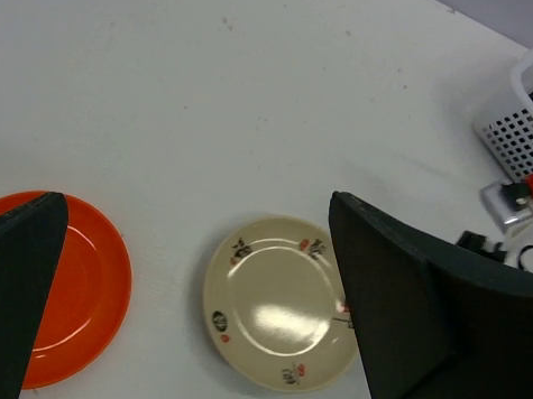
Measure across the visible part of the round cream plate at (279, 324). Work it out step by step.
Actual size: about 15.3 cm
Edges: (253, 224), (296, 391)
Apparent size = sqrt((296 - 253)^2 + (391 - 224)^2) = 172 px
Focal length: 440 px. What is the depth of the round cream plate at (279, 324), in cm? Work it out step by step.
Depth = focal length * actual size / apparent size = 440 * 15.3 / 172 = 39.1 cm
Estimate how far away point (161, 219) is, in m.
0.41
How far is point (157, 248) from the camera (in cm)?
40.3
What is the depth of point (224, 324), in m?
0.39
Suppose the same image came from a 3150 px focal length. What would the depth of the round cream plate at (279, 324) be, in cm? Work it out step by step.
Depth = focal length * actual size / apparent size = 3150 * 15.3 / 172 = 280.2 cm
